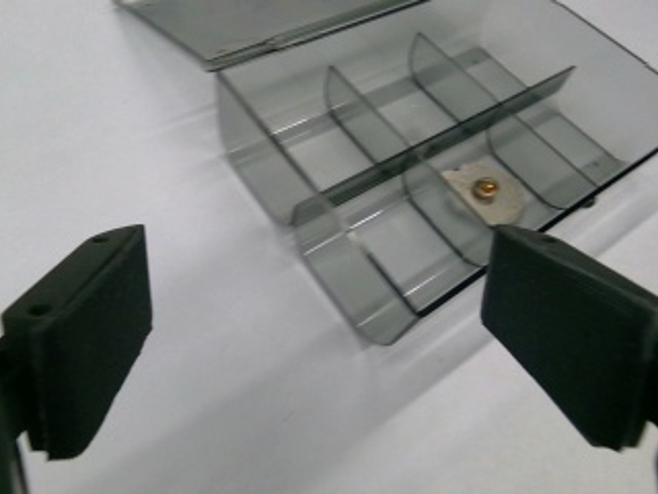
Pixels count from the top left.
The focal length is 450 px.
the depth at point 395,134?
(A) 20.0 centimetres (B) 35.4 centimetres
(A)
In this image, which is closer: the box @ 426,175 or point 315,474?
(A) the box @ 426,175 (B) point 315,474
(B)
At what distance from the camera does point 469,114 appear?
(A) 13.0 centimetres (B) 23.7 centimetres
(B)
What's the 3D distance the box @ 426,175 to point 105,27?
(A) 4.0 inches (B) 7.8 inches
(B)
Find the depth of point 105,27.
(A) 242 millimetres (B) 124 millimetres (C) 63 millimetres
(A)
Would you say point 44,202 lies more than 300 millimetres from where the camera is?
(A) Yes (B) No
(B)
